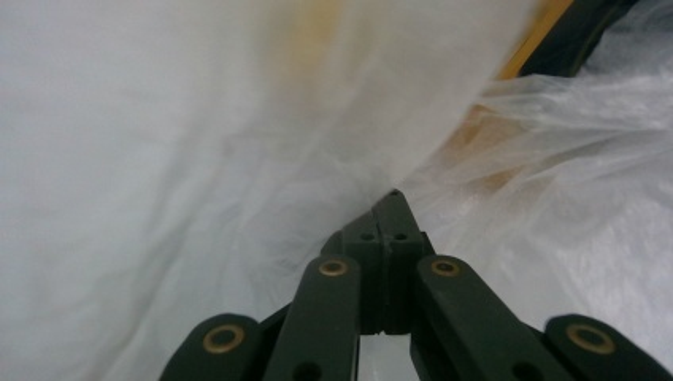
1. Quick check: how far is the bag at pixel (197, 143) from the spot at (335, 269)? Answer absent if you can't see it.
11.8 cm
